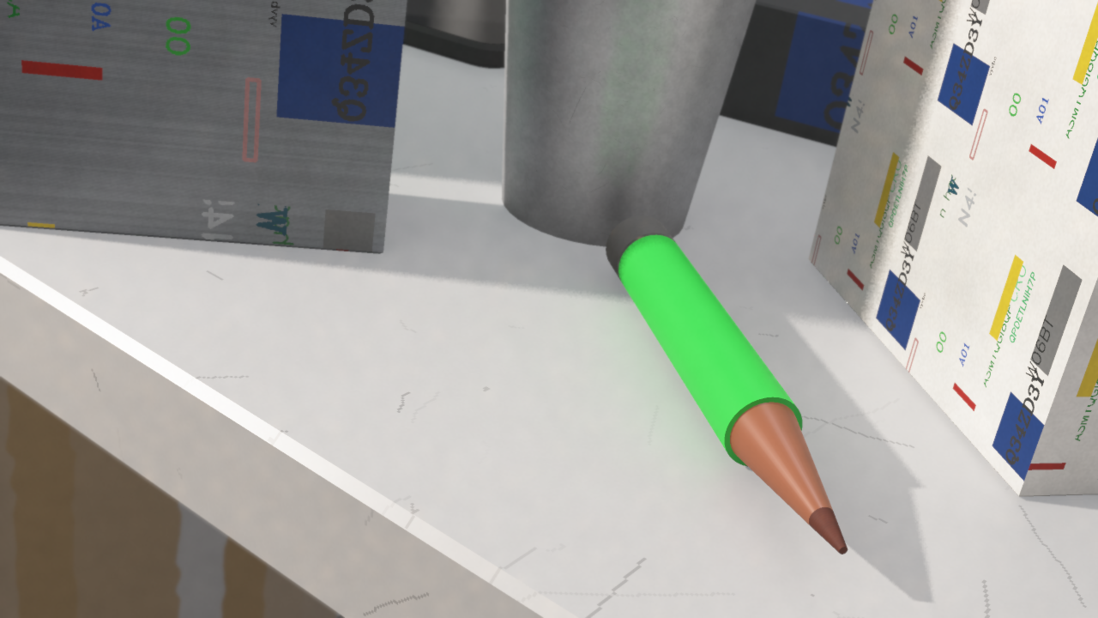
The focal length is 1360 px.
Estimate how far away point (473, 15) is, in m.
0.470
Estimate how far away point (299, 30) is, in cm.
28.4
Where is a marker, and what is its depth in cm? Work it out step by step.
Position in the image: (720, 369)
Opposite edges: (701, 410), (764, 364)
Apparent span = √((764 − 701)² + (410 − 364)²) = 78 px
Real span ≈ 1.5 cm
Distance from the camera = focal length × real span ÷ apparent span = 1360 × 1.5 ÷ 78 = 26.2 cm
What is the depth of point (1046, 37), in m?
0.249
